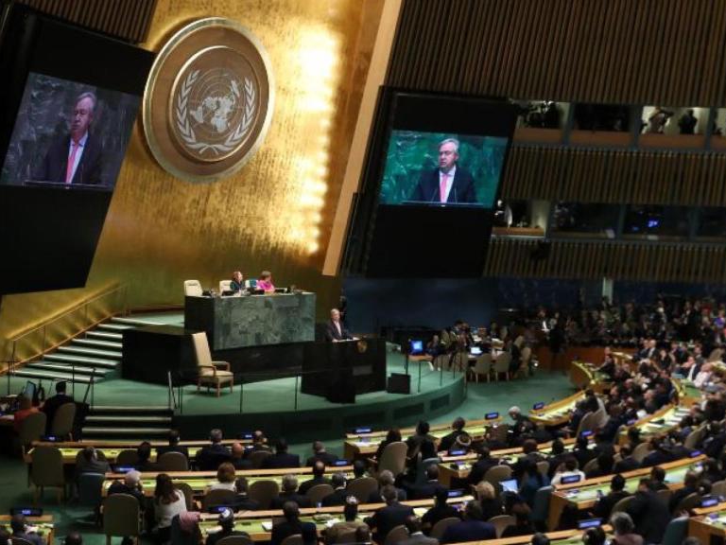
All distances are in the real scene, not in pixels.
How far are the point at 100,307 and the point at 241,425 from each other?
5461 millimetres

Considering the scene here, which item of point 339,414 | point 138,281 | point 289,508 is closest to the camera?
point 289,508

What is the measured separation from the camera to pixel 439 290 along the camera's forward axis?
30.9 m

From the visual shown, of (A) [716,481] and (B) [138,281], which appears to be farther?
(B) [138,281]

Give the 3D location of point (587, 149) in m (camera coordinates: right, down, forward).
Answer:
(5.22, -2.87, 28.37)

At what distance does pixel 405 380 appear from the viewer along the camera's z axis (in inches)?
843

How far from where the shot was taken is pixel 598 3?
86.4ft

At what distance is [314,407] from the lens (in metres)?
19.7

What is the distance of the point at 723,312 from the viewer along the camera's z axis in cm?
3186

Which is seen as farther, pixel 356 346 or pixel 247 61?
pixel 247 61

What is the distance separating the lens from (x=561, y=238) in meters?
29.3

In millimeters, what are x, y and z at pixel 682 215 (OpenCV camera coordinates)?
(7738, -1383, 29527)

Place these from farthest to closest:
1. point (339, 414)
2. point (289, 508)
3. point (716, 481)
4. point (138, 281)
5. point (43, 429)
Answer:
point (138, 281), point (339, 414), point (43, 429), point (716, 481), point (289, 508)

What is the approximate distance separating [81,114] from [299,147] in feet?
24.7

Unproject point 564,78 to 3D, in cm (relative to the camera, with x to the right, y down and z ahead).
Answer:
(445, -428, 2686)

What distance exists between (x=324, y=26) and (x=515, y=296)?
10.5 metres

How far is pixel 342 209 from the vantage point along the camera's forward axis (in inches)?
1024

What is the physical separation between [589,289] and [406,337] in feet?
26.2

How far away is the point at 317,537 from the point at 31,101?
32.3 feet

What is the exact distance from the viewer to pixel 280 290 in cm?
2243

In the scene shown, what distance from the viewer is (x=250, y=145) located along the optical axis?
25.0 metres

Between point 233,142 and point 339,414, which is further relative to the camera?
point 233,142

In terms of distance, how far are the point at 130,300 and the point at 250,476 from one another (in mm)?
10477
